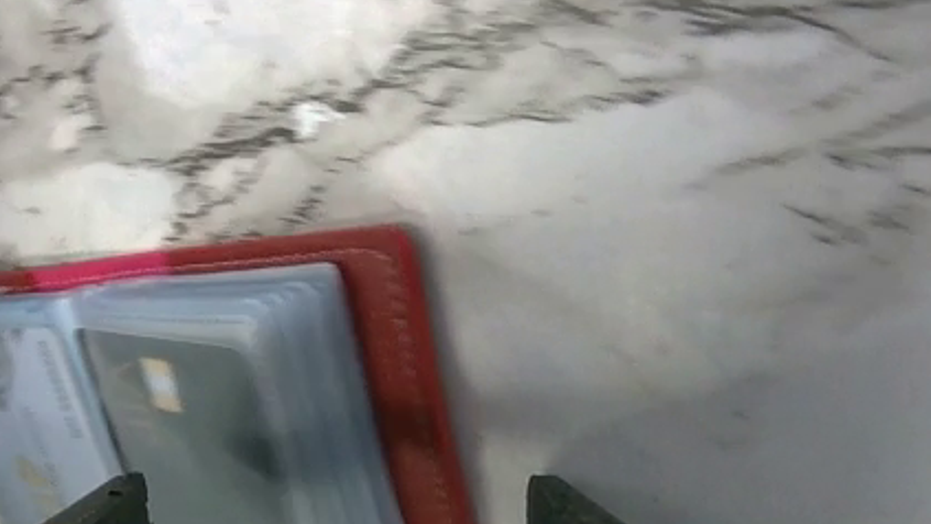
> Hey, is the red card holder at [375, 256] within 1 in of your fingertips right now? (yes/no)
No.
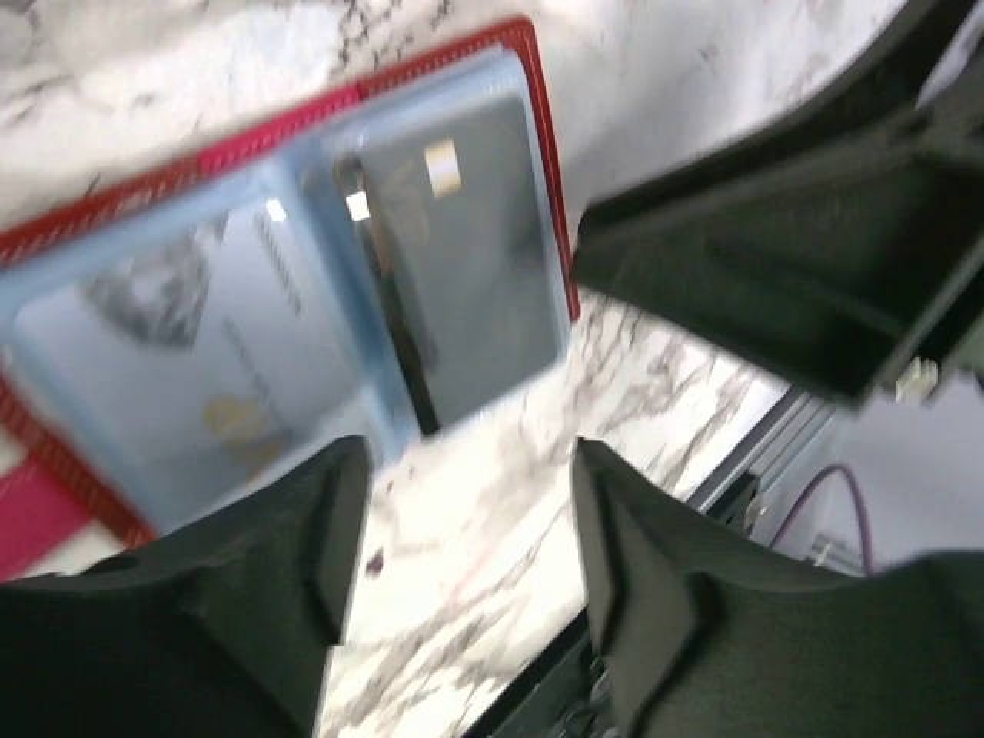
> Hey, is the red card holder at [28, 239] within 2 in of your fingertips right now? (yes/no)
No.
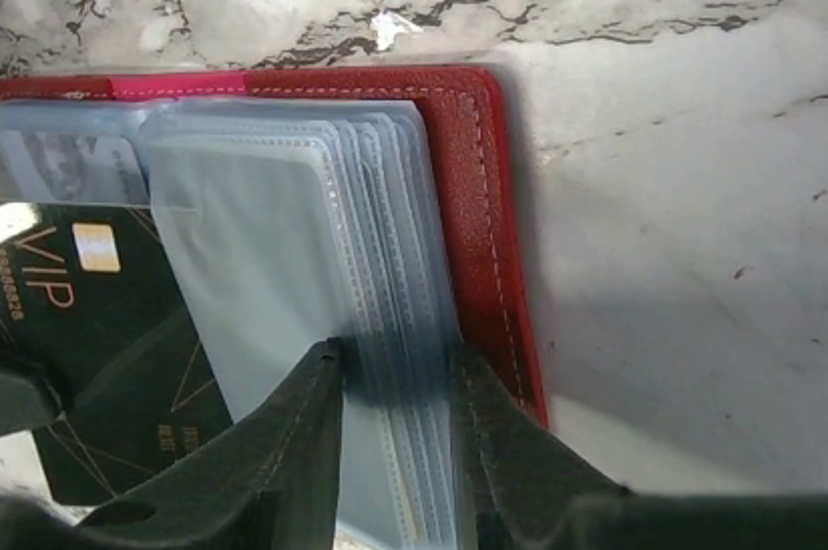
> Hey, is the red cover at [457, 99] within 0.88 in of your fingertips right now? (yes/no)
No.
